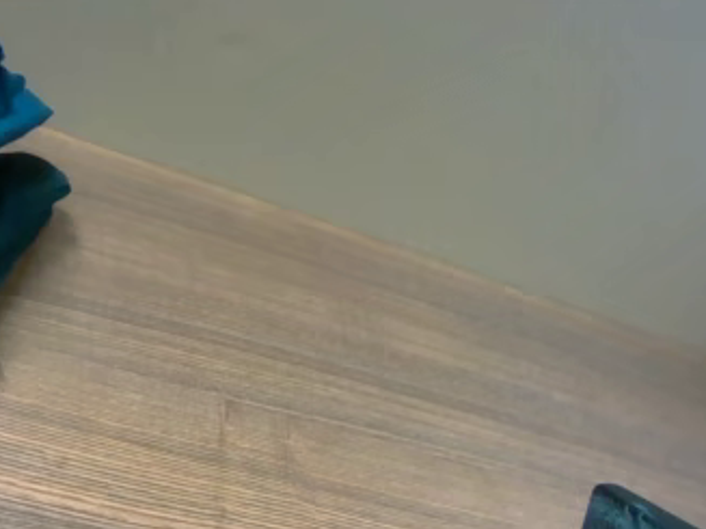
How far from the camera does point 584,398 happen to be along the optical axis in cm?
58.2

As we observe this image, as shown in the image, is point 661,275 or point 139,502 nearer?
point 139,502

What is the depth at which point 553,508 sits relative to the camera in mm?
439

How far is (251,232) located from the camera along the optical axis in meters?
0.566

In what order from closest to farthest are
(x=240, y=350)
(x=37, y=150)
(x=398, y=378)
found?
(x=240, y=350)
(x=398, y=378)
(x=37, y=150)

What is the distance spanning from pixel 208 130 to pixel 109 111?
85 mm

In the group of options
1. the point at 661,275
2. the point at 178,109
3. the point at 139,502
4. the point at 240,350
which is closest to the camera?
the point at 139,502

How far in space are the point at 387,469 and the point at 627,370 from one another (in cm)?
35.3

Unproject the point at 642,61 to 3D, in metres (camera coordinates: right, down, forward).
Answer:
(0.234, -0.167, 0.616)

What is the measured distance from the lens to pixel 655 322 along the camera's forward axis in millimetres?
777

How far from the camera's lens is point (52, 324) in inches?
14.33

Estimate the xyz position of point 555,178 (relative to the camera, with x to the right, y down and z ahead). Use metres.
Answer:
(0.179, -0.078, 0.666)

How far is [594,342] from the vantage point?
0.694m

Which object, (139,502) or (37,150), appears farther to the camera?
(37,150)

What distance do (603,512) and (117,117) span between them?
0.553 meters

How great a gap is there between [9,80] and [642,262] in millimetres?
600

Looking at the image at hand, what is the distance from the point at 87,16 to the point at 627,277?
1.841 feet

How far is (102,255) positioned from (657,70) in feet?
1.565

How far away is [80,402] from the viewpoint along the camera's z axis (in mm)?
327

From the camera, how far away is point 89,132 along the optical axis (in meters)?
0.576

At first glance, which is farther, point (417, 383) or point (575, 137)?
point (575, 137)

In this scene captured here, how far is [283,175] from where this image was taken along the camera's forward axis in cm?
62.6

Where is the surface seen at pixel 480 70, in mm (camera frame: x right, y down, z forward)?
(102, -160, 600)
